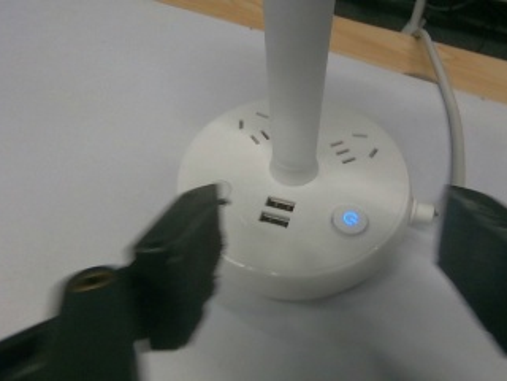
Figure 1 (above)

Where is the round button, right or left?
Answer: right
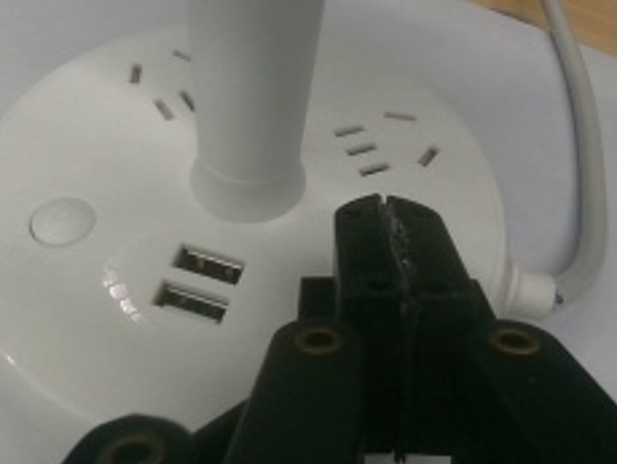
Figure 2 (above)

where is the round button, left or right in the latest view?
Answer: left
